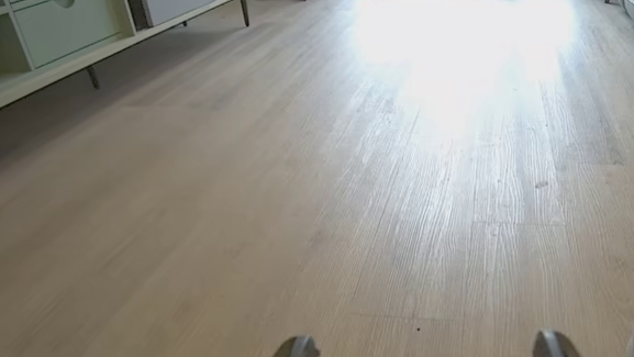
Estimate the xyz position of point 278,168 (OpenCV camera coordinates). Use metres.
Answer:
(-0.085, -0.019, 1.336)

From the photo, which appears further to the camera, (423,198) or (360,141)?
(360,141)

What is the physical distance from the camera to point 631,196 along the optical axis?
103.2 cm

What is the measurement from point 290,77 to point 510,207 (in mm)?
1110

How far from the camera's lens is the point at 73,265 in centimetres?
106.0

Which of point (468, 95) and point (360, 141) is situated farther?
point (468, 95)

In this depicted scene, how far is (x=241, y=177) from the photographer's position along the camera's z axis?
131.2 cm

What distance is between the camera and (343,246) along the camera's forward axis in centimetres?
99.9

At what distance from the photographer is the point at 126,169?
141.3cm

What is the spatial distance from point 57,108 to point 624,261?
171.8cm

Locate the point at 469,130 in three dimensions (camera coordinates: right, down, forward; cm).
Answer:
(40.1, -12.9, 142.1)

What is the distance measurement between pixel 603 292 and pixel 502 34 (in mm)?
1740

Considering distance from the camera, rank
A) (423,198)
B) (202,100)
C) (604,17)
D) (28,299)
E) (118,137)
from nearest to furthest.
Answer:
(28,299) < (423,198) < (118,137) < (202,100) < (604,17)

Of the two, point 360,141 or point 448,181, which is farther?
point 360,141

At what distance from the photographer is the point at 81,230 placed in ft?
3.847

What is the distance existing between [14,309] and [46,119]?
0.976 meters

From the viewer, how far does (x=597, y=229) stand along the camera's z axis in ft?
3.080

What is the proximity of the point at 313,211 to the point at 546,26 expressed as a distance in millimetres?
1743

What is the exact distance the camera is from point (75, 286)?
3.278 feet

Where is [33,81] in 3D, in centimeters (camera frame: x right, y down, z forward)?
(-68.1, -22.7, 151.5)

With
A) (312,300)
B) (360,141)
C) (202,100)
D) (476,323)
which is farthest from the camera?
(202,100)

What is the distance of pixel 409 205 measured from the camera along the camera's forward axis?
1.100m

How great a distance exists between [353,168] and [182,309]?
546 millimetres
